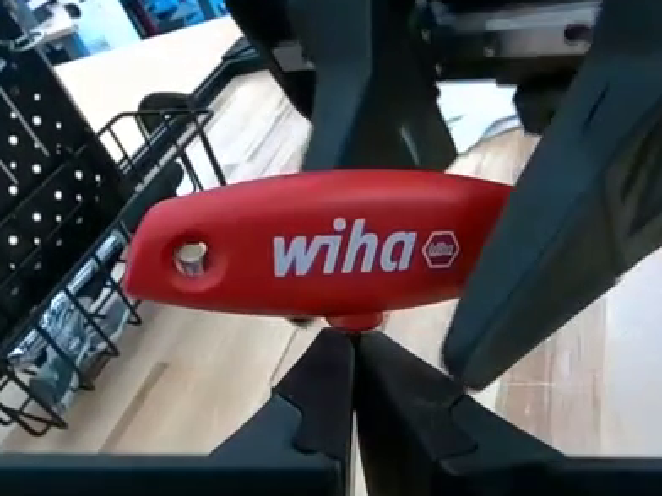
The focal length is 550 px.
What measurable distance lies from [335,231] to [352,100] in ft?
0.13

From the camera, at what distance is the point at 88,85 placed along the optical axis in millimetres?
1018

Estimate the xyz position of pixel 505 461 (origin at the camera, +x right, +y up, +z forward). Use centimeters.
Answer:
(1.8, -2.2, 5.8)

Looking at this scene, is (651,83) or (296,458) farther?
(651,83)

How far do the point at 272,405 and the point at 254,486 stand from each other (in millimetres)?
37

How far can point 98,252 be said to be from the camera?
0.40 metres

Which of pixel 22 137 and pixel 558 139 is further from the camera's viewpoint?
pixel 22 137

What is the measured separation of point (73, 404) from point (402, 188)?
34.5 centimetres

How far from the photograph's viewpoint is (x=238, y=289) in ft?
0.30

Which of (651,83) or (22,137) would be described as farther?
(22,137)

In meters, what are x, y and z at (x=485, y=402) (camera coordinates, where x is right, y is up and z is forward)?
(0.072, -0.073, 0.261)

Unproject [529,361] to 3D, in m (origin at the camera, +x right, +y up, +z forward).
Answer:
(0.096, -0.056, 0.270)

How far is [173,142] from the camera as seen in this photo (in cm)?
62.6

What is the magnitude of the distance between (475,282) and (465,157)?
34.4cm

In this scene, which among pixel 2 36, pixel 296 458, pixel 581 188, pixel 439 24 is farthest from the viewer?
pixel 2 36

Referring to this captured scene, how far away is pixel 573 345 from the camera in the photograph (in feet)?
0.88

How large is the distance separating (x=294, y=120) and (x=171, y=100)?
18.5cm

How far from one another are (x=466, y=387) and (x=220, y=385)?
26.4 centimetres

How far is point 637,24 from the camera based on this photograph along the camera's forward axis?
0.283 feet

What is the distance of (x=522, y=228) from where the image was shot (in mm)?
85

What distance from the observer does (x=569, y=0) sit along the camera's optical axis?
12.0 cm

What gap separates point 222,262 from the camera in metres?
0.09

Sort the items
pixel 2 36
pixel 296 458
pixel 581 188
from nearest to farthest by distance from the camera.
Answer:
pixel 296 458
pixel 581 188
pixel 2 36
